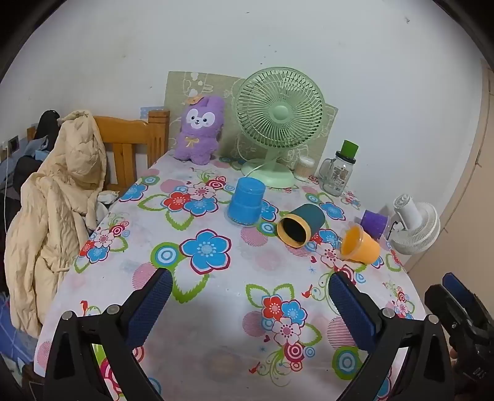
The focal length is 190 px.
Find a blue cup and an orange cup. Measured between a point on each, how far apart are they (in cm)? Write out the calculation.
Blue cup: pixel (244, 208), depth ≈ 35.0 cm
Orange cup: pixel (357, 245), depth ≈ 31.7 cm
Offset in the image plane ≈ 22.7 cm
Depth offset = 35.0 − 31.7 = 3.3 cm
Total distance = √(offset in the image plane² + depth offset²) = √(22.7² + 3.3²) = 22.9 cm
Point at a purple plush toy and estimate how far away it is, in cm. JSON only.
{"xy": [203, 118], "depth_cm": 50.4}
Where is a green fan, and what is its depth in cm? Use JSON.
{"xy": [278, 106], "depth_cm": 37.0}
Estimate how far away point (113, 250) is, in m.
0.251
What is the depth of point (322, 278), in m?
0.305
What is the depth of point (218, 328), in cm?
20.5
